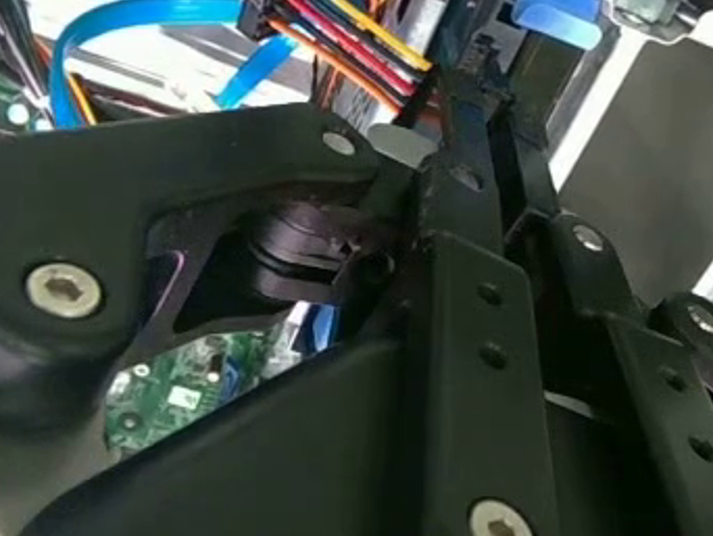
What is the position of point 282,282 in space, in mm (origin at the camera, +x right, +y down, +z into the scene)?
(-10, 2, 113)

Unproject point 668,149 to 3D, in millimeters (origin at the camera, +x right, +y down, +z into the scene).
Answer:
(94, -36, 241)

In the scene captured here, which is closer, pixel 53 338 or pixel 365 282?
pixel 53 338

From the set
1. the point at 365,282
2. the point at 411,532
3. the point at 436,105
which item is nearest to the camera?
the point at 411,532

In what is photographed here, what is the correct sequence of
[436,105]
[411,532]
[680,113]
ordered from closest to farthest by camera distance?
[411,532]
[436,105]
[680,113]

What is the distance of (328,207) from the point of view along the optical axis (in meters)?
0.108

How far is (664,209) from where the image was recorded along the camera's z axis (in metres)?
0.235

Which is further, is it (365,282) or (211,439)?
(365,282)

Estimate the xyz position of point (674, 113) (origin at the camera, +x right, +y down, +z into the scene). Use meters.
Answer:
(0.097, -0.047, 0.242)

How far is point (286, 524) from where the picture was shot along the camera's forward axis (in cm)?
6.7

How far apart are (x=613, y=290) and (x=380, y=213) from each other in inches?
1.34

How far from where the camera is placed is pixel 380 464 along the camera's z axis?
75 mm

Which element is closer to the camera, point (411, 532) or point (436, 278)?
point (411, 532)

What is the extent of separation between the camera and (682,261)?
0.689ft

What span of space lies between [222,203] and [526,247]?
0.174 ft

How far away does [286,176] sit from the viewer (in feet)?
0.329

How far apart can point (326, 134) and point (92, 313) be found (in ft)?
0.161

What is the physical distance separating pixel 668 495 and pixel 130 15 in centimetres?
15.0

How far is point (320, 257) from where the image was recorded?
113 millimetres

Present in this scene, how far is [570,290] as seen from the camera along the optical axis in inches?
4.28

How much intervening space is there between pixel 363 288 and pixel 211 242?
0.078ft

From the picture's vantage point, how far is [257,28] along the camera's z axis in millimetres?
162

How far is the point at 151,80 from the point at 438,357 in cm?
27.4
